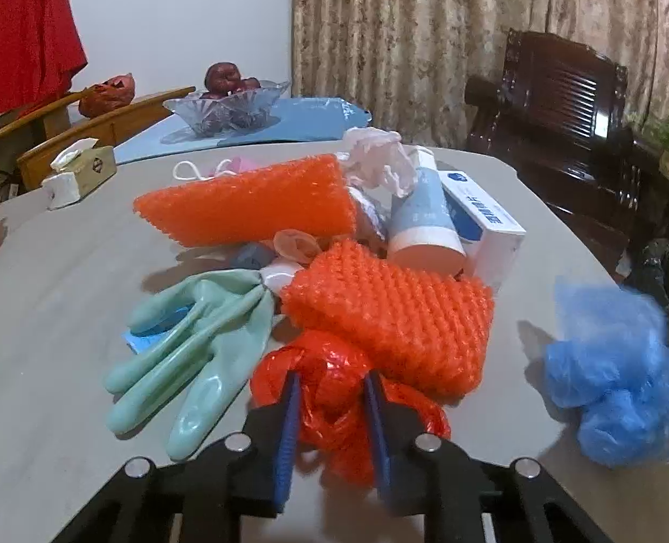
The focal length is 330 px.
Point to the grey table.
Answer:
(34, 379)

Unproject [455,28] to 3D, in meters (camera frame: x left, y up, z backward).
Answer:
(-0.744, 1.540, -1.557)

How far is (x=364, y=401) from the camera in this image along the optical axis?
0.373 feet

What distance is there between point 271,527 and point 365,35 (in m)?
2.463

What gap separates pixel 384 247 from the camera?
21.3cm

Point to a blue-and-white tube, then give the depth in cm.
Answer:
(425, 212), 19.4 cm

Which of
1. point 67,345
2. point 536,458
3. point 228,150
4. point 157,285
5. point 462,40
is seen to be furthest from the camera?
point 462,40

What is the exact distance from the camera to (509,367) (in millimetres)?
167

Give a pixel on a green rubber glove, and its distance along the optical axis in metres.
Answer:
[185,347], 0.151 metres

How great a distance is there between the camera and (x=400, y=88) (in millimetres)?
1966

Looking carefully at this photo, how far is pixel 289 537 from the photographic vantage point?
9.9 cm

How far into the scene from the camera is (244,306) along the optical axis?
177 millimetres

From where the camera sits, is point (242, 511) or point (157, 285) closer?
point (242, 511)

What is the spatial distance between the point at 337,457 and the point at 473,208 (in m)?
0.170

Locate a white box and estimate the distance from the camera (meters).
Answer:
[484,223], 0.186 meters

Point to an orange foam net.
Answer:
(385, 320)

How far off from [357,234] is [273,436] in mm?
153

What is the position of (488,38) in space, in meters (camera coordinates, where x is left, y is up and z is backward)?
(-0.899, 1.413, -1.457)

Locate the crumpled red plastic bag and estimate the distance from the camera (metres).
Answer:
(331, 395), 0.114 metres

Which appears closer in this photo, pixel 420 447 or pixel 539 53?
pixel 420 447

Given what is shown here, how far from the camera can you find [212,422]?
137 millimetres

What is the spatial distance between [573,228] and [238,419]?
138.2cm

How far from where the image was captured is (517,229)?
18.3 centimetres
